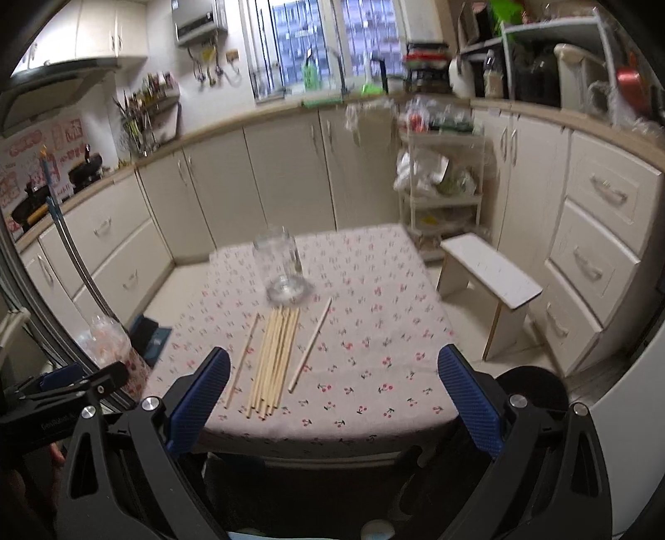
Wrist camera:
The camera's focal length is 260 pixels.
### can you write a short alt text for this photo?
A robot gripper faces a kitchen table with a clear glass container and several thin wooden sticks on it.

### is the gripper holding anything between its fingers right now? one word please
no

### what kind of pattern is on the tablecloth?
small red cherry-like or floral print

### Looking at this photo, is the white stool at column 491, row 287 or pixel column 310, row 406 farther from where the picture was taken?
the white stool at column 491, row 287

### How far back from the lens is the cherry-print cloth at column 374, row 332?
about 38.7 centimetres

